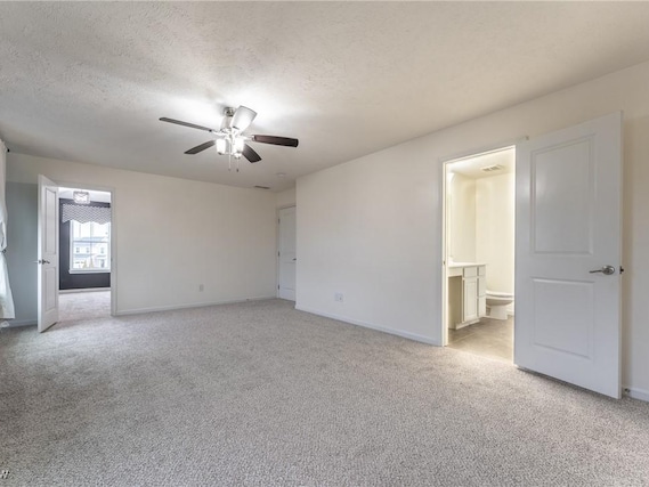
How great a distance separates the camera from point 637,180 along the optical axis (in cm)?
229

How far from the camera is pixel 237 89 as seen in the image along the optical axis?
2.40 m

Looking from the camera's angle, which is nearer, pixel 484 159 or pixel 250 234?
pixel 484 159

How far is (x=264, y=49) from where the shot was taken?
1.94 m

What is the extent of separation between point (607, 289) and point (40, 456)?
3669 millimetres

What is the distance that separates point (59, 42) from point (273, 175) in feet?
11.3

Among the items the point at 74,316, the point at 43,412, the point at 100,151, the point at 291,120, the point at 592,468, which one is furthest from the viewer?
the point at 74,316

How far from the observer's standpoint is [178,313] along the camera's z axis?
4930 mm

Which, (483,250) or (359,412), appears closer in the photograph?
(359,412)

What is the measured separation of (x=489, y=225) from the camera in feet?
17.4

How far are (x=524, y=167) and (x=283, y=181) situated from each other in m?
3.97

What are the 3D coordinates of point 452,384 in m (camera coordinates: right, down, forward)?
(1.01, 1.12, 2.41)

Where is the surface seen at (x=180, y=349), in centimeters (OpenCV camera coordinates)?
(-155, 114, 311)

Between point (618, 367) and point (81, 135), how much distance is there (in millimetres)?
5431

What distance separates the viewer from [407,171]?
371 cm

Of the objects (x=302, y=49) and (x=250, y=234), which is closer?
(x=302, y=49)

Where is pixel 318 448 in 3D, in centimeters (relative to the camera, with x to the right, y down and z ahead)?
(-4, 110, 160)

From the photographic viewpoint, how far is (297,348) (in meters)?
3.21

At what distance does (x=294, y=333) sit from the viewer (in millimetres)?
3778

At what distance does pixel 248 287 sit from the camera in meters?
6.24

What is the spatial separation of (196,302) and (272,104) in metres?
4.22

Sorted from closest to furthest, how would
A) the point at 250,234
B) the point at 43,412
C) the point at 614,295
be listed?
the point at 43,412 → the point at 614,295 → the point at 250,234

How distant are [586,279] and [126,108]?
4161 millimetres
